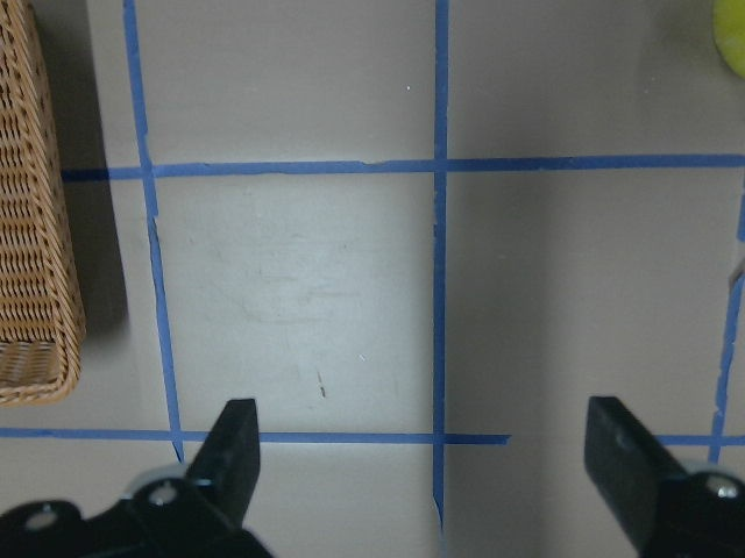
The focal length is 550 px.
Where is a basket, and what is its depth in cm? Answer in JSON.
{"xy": [42, 322], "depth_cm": 46.2}
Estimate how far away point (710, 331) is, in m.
0.448
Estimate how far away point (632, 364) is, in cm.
45.9
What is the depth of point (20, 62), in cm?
37.3
